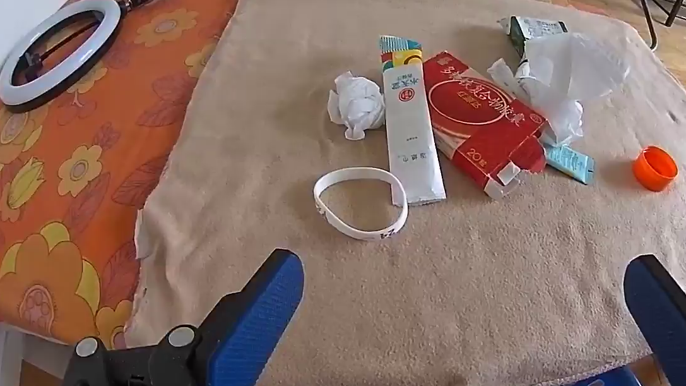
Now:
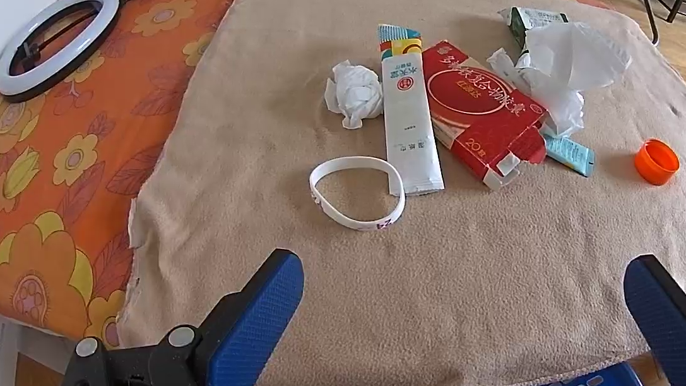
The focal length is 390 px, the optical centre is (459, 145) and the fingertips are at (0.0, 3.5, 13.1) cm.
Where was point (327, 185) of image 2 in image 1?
[331, 196]
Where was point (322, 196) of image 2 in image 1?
[326, 207]
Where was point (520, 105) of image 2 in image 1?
[520, 114]
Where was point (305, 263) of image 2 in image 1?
[306, 265]
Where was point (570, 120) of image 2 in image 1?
[570, 130]
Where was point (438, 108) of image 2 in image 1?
[439, 118]
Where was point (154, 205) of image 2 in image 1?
[160, 215]
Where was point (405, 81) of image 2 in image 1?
[406, 92]
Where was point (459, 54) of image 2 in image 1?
[459, 64]
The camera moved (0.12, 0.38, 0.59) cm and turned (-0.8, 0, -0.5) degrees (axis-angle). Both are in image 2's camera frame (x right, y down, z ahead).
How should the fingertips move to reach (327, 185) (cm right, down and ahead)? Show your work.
Match in image 1: (331, 196)
Lens distortion: small
Without the rotation = (331, 196) rotated by (0.8, 0, 0.5) degrees = (331, 189)
Parallax in x = 331 - 327 = 4 px, too small to triangulate
Depth by eye: about 28.0 cm
Right of the camera: about -9.9 cm
Down from the camera: about 3.0 cm
From the fingertips = (right, down, depth) - fingertips = (-9.9, 3.0, 28.0) - (0.0, 3.5, 13.1) = (-9.9, -0.5, 14.9) cm
Would the fingertips close on that exact spot? no
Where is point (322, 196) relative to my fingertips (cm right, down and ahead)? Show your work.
Match in image 1: (326, 207)
Lens distortion: small
Without the rotation = (326, 207) rotated by (0.8, 0, 0.5) degrees = (326, 200)
Parallax in x = 326 - 322 = 4 px, too small to triangulate
Depth by eye: about 26.5 cm
Right of the camera: about -9.8 cm
Down from the camera: about 3.7 cm
From the fingertips = (right, down, depth) - fingertips = (-9.8, 3.7, 26.5) - (0.0, 3.5, 13.1) = (-9.8, 0.2, 13.4) cm
Would the fingertips close on that exact spot? no
